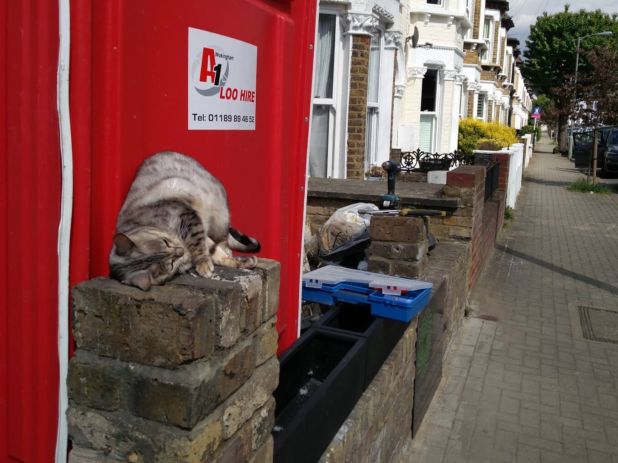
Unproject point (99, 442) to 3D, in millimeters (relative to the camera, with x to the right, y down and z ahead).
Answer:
(-593, 597, 1719)

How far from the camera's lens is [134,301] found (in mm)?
1604

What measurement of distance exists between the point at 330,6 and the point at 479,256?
432 centimetres

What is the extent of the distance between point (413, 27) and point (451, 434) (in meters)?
14.4

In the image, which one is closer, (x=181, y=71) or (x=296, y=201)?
(x=181, y=71)

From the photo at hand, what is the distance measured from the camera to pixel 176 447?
160cm

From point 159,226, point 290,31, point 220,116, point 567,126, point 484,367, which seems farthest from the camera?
point 567,126

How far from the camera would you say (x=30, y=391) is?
1.84 metres

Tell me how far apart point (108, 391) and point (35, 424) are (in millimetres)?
368

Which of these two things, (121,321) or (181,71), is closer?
(121,321)

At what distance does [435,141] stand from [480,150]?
15.9 ft

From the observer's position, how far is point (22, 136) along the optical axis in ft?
5.57

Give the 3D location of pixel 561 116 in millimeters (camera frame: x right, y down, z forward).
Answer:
(8490, -3891, 20556)

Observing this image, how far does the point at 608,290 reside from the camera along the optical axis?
8.73 metres

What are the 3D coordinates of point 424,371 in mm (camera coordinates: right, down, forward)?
(937, 1138, 4992)

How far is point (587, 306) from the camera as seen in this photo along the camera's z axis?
26.3ft

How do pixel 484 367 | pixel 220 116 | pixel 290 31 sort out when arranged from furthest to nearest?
pixel 484 367
pixel 290 31
pixel 220 116

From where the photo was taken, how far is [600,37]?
44.2 m

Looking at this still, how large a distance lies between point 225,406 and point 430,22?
17.3 m

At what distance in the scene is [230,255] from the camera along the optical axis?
2262 mm

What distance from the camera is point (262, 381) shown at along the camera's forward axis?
2027 millimetres

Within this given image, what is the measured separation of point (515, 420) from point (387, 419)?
1.70 meters

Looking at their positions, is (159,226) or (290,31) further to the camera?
(290,31)
